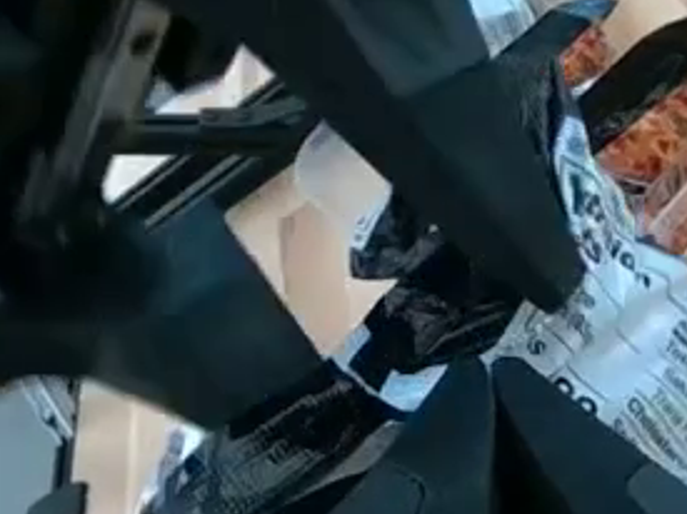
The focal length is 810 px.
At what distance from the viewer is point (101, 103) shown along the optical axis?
0.151 meters

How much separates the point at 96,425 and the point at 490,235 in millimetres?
496

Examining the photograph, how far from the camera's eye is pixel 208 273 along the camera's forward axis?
17.2 centimetres

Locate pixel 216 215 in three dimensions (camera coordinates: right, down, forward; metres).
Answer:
(-0.028, -0.009, 0.188)

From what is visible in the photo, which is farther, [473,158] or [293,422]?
[293,422]

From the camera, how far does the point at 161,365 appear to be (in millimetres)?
157

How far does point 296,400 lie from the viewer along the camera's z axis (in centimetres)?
14.8

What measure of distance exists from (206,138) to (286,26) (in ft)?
1.426

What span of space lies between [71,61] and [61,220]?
37 mm

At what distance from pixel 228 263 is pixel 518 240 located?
79 mm

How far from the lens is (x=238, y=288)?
17.3cm

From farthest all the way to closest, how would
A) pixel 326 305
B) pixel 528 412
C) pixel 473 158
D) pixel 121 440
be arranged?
pixel 121 440
pixel 326 305
pixel 473 158
pixel 528 412

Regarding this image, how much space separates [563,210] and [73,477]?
489mm

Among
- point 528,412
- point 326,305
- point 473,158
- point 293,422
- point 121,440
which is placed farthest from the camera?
point 121,440

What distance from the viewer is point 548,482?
0.070 metres

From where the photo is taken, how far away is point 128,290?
0.161 metres

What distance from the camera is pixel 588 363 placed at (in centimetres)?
13.1

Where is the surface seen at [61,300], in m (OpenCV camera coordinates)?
(-0.052, 0.008, 0.156)

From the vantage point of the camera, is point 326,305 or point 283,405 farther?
point 326,305

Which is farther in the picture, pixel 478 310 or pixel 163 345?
pixel 163 345

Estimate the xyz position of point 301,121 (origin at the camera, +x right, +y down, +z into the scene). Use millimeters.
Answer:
(-26, -89, 535)

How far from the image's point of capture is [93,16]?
5.38 inches

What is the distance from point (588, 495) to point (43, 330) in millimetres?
119
